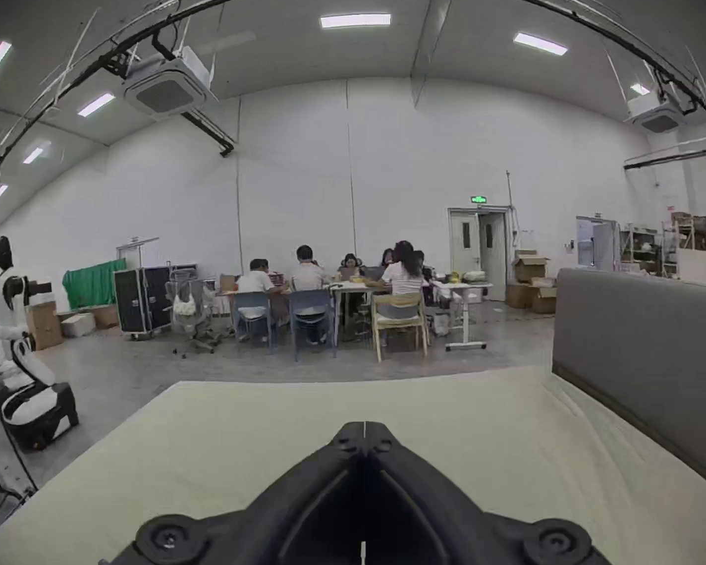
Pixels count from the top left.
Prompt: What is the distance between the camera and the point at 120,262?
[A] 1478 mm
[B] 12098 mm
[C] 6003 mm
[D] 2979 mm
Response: C

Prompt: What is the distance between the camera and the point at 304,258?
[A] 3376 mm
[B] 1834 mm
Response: A

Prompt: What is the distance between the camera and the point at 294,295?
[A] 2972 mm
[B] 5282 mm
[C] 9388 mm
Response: A

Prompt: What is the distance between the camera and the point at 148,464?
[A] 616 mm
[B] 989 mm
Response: A

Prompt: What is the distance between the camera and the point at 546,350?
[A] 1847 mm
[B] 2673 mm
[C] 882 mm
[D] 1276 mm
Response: B

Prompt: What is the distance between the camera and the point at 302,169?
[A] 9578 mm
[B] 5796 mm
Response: B

